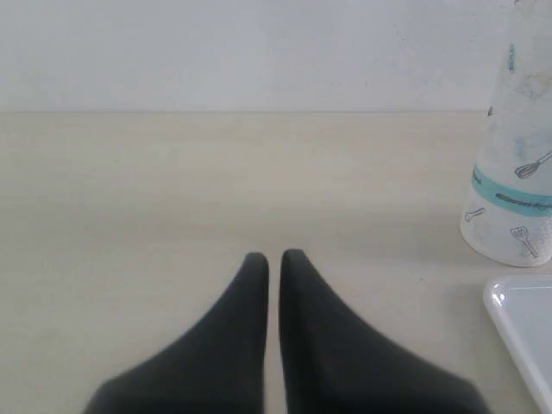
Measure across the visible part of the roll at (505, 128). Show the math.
True span: about 18.6 cm
Edges: (505, 46), (505, 264)
Span in the image = 264 - 46 = 218 px
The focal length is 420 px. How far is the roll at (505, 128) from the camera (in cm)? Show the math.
Depth = focal length * true span / span in the image = 420 * 18.6 / 218 = 35.8 cm
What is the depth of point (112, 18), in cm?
60.3
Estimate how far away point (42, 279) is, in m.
0.378
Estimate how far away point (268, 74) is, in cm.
64.3
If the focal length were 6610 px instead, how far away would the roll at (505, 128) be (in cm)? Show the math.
Depth = focal length * true span / span in the image = 6610 * 18.6 / 218 = 564.0 cm
